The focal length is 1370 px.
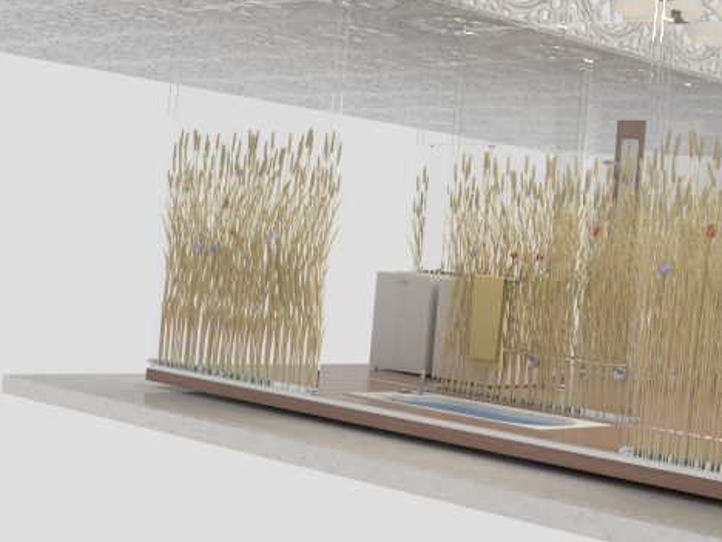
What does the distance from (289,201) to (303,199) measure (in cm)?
14

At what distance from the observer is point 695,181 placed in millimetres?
6839

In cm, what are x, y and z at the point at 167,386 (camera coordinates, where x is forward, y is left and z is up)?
(1036, 142, -85)

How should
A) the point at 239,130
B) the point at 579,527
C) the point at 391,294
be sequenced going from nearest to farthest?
the point at 579,527
the point at 239,130
the point at 391,294

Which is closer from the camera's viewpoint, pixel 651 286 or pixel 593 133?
pixel 651 286

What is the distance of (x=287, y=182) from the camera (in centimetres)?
920

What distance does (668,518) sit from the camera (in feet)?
20.7

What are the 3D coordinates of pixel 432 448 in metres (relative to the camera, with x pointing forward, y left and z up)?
(8.08, -0.42, -1.05)

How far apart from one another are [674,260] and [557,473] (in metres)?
1.39

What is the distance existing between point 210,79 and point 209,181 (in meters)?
0.73

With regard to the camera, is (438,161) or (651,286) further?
(438,161)

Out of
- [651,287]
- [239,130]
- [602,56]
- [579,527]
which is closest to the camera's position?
[579,527]

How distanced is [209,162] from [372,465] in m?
3.17

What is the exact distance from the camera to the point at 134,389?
10.0m

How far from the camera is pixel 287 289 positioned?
9143mm

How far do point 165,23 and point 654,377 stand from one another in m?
6.76

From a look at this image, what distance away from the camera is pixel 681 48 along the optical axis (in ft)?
22.8

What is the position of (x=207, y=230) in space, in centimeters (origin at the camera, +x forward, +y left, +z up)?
(981, 107, 28)

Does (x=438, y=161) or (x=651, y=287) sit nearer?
(x=651, y=287)

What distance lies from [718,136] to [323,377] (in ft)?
14.1

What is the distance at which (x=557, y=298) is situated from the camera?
356 inches

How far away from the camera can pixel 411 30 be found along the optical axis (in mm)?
11234

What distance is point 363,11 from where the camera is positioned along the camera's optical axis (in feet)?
34.8
